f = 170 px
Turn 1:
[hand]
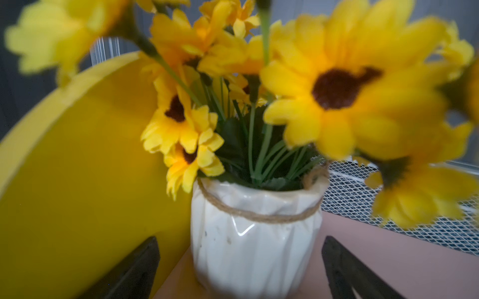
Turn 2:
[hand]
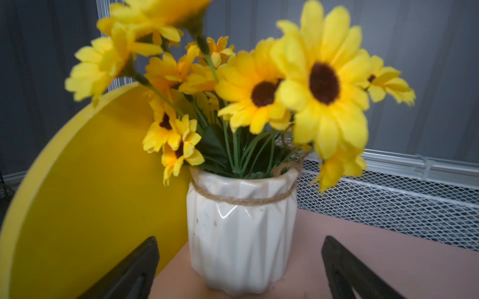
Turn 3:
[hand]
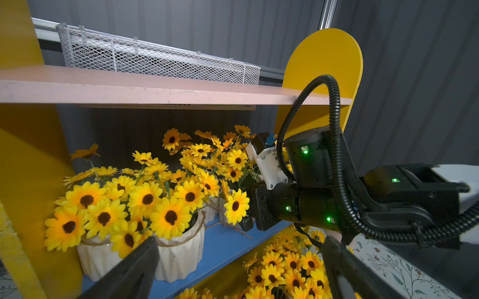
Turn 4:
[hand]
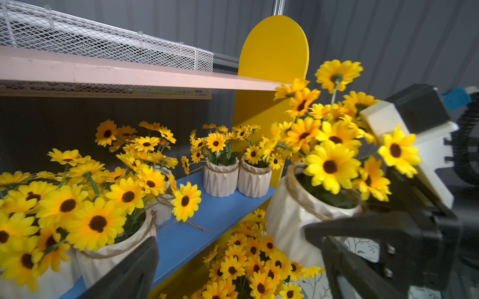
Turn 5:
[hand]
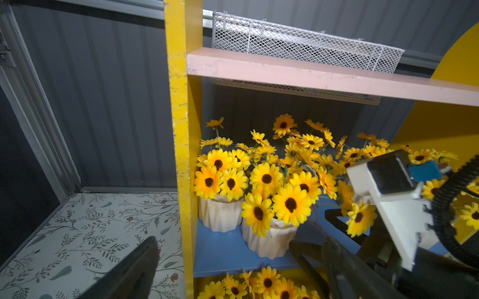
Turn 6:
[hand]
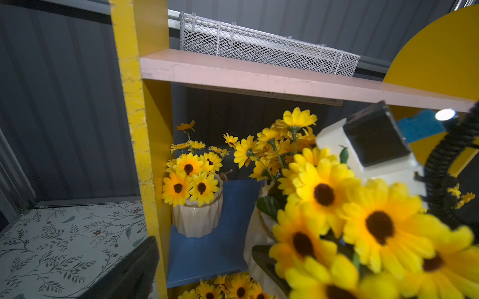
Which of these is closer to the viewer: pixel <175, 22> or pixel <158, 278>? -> pixel <158, 278>
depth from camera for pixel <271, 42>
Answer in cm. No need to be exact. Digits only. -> 38
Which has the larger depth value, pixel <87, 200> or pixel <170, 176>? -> pixel <87, 200>
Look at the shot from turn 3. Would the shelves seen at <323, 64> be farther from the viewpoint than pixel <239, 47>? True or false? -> false
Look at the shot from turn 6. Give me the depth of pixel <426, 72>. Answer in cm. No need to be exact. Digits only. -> 33
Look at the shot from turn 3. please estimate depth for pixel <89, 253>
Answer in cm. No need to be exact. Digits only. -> 22
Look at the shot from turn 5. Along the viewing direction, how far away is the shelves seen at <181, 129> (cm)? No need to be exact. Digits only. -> 14
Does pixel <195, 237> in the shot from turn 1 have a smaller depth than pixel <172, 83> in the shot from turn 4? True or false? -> true
